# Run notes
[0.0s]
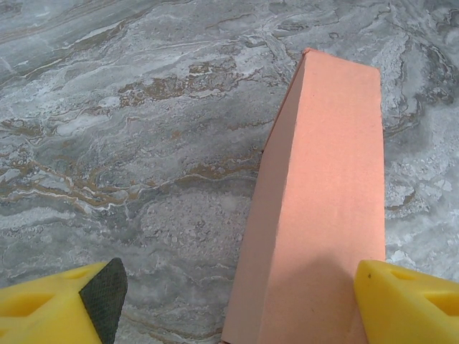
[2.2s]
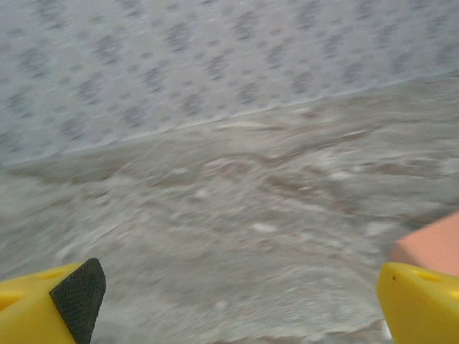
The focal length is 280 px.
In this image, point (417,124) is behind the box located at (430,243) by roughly 21.3 centimeters.
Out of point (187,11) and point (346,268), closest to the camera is point (346,268).
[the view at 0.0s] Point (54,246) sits 18.0 centimeters from the camera.
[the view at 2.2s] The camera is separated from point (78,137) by 54.4 centimeters.
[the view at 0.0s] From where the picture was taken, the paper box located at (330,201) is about 10.7 centimeters away.
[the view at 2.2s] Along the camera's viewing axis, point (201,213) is 40.9 centimeters out.
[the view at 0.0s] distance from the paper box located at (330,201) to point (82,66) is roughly 25.4 centimeters
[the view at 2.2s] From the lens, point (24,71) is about 44.7 centimeters away.
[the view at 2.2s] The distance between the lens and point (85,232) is 40.2 centimeters.
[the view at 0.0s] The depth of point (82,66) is 25.6 centimeters.
